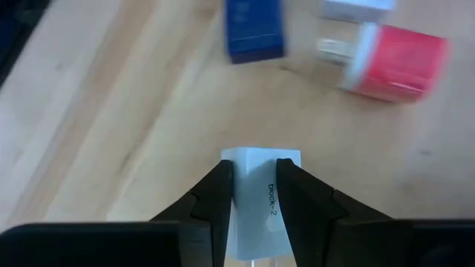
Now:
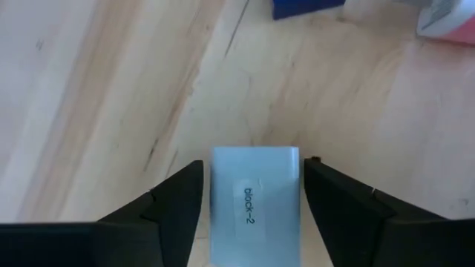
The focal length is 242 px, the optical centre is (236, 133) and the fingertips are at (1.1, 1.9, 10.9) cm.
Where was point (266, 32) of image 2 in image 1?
[225, 73]
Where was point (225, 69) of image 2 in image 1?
[191, 99]
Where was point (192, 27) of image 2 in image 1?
[172, 62]
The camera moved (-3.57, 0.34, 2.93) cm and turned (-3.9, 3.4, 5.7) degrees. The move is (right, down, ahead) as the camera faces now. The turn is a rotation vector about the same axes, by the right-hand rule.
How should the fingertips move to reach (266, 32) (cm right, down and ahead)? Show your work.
Match in image 1: (225, 73)
Lens distortion: small
Corrected for the turn = (225, 73) rotated by (3.9, -3.4, -5.7) degrees = (203, 57)
Shift in x = 203 - 266 = -63 px
Pixels from centre = 203 - 236 = -33 px
Depth = (focal length × move right - pixels from centre × move ahead) / shift = (242 × (-3.57) - (-33) × 2.93) / (-63) = (-863.94 - (-96.69)) / (-63) = -767.25 / (-63) = 12.2 cm
Right of the camera = (x - centre x) × depth / focal length = (266 - 236) × 12.2 / 242 = 1.5 cm
Down from the camera = (y - centre y) × depth / focal length = (32 - 133) × 12.2 / 242 = -5.1 cm
Offset = (right, down, depth) - fingertips = (1.5, -5.1, 12.2) - (1.1, 1.9, 10.9) = (0.4, -7.0, 1.3) cm
Is that point where the fingertips would close? no
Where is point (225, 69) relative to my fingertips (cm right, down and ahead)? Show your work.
Match in image 1: (191, 99)
Lens distortion: small
Corrected for the turn = (191, 99) rotated by (3.9, -3.4, -5.7) degrees = (171, 87)
Shift in x = 171 - 225 = -54 px
Pixels from centre = 171 - 236 = -65 px
Depth = (focal length × move right - pixels from centre × move ahead) / shift = (242 × (-3.57) - (-65) × 2.93) / (-54) = (-863.94 - (-190.45)) / (-54) = -673.49 / (-54) = 12.5 cm
Right of the camera = (x - centre x) × depth / focal length = (225 - 236) × 12.5 / 242 = -0.6 cm
Down from the camera = (y - centre y) × depth / focal length = (69 - 133) × 12.5 / 242 = -3.3 cm
Offset = (right, down, depth) - fingertips = (-0.6, -3.3, 12.5) - (1.1, 1.9, 10.9) = (-1.7, -5.2, 1.6) cm
Is that point where the fingertips would close? no
